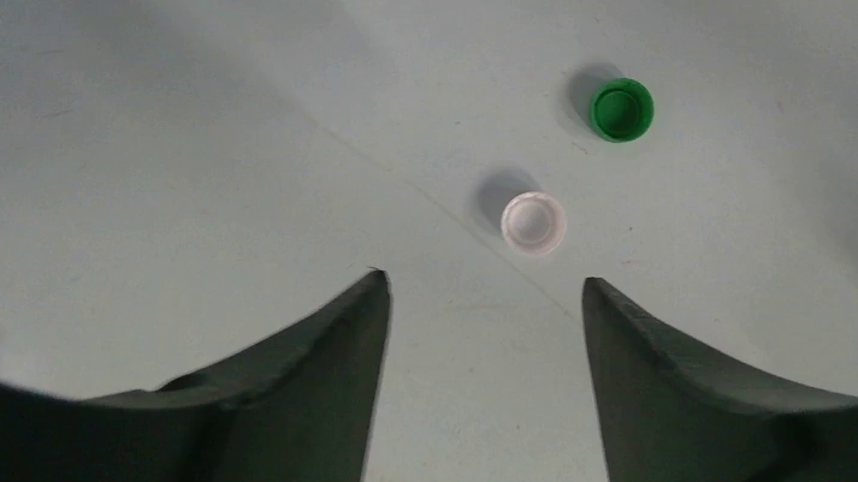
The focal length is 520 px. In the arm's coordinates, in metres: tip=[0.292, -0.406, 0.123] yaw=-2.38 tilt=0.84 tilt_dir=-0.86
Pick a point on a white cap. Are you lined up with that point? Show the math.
White cap: at (533, 220)
Spot straight below the gripper: (471, 253)
Offset right in the image ≈ 0.030 m
Offset up in the image ≈ 0.017 m
Image right, in the arm's axes = (cos(yaw), sin(yaw)) = (cos(-2.38), sin(-2.38)) = (-0.724, -0.690)
Image up, in the arm's axes = (-sin(yaw), cos(yaw)) = (0.690, -0.724)
Move = offset right × image right + offset up × image up = 0.030 × (-0.724, -0.690) + 0.017 × (0.690, -0.724) = (-0.010, -0.033) m
Goal = tip + move = (0.292, -0.406) + (-0.010, -0.033) = (0.282, -0.439) m
Length of the move = √((-0.010)² + (-0.033)²) = 0.034 m
Lined up (within 0.02 m)? 0.034 ≥ 0.02, so no
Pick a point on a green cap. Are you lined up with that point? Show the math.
Green cap: at (622, 108)
Spot straight below the gripper: (471, 253)
Offset right in the image ≈ 0.074 m
Offset up in the image ≈ 0.072 m
Image right, in the arm's axes = (cos(yaw), sin(yaw)) = (cos(-2.38), sin(-2.38)) = (-0.724, -0.690)
Image up, in the arm's axes = (-sin(yaw), cos(yaw)) = (0.690, -0.724)
Move = offset right × image right + offset up × image up = 0.074 × (-0.724, -0.690) + 0.072 × (0.690, -0.724) = (-0.004, -0.103) m
Goal = tip + move = (0.292, -0.406) + (-0.004, -0.103) = (0.288, -0.509) m
Length of the move = √((-0.004)² + (-0.103)²) = 0.103 m
Lined up (within 0.02 m)? 0.103 ≥ 0.02, so no
